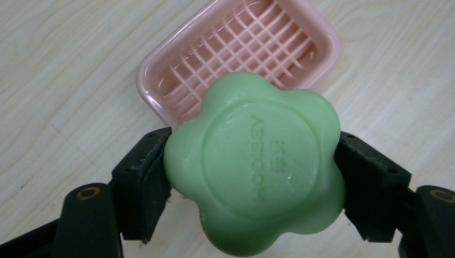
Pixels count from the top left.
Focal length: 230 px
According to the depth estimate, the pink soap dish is 18 centimetres from the camera.
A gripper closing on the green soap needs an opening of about 6 centimetres.
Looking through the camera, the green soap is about 7 centimetres away.
